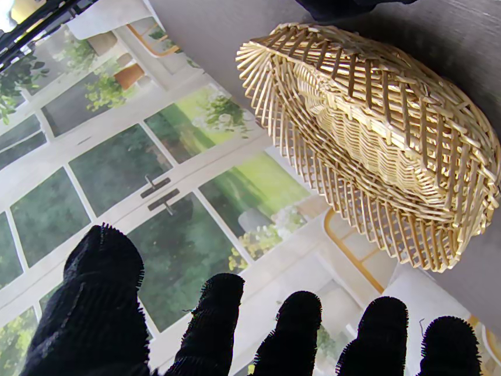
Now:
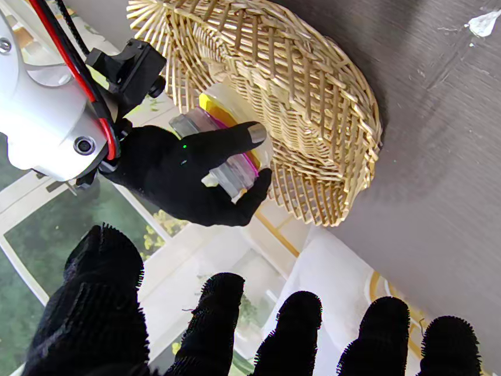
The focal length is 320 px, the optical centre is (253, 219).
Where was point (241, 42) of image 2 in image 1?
[354, 88]
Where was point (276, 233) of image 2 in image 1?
[360, 267]
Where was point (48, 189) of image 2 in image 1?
[149, 208]
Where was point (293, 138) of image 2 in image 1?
[391, 173]
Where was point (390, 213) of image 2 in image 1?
out of view
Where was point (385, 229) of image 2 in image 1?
[495, 276]
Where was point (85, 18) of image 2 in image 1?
[189, 54]
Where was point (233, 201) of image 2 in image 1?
moved
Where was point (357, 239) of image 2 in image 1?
[456, 282]
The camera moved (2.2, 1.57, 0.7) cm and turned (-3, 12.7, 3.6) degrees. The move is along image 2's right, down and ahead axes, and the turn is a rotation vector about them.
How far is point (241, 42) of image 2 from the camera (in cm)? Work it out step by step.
Match in image 1: (354, 88)
Lens distortion: small
Corrected for the turn = (354, 88) rotated by (3, -12.7, -3.6) degrees = (273, 70)
Shift in x = 273 - 241 = 32 px
Pixels from centre = 273 - 253 = 20 px
Depth = (focal length × move right - pixels from centre × move ahead) / shift = (320 × 2.2 - 20 × 0.7) / 32 = (704 - 14) / 32 = 690 / 32 = 21.6 cm
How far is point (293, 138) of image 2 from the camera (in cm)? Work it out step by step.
Match in image 1: (391, 173)
Lens distortion: small
Corrected for the turn = (391, 173) rotated by (3, -12.7, -3.6) degrees = (311, 153)
Shift in x = 311 - 293 = 18 px
Pixels from centre = 311 - 253 = 58 px
Depth = (focal length × move right - pixels from centre × move ahead) / shift = (320 × 2.2 - 58 × 0.7) / 18 = (704 - 40.6) / 18 = 663.4 / 18 = 36.9 cm
